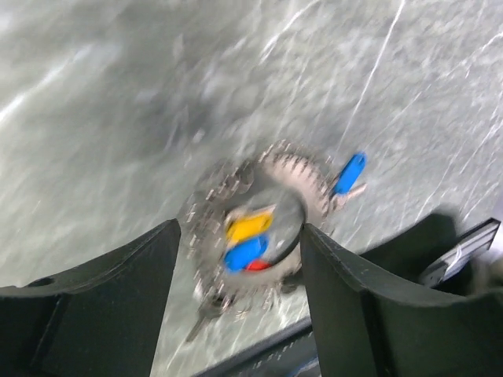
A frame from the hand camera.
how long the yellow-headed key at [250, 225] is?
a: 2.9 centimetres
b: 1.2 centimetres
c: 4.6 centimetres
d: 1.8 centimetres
c
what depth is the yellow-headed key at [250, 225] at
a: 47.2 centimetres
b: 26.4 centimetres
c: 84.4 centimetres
b
